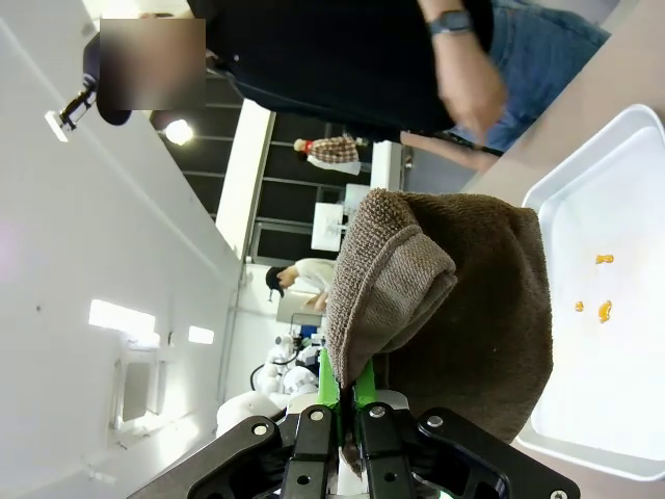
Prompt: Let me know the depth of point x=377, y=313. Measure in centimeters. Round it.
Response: The camera is 12 cm from point x=377, y=313.

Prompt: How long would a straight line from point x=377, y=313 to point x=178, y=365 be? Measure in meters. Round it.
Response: My estimate is 4.12 m.

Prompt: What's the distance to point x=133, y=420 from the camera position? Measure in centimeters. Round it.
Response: 267 cm from the camera.

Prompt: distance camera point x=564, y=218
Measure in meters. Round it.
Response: I'd say 0.44 m.

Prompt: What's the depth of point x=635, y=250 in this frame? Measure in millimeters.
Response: Roughly 301 mm.

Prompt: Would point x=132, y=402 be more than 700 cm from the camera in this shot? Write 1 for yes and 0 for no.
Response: 0

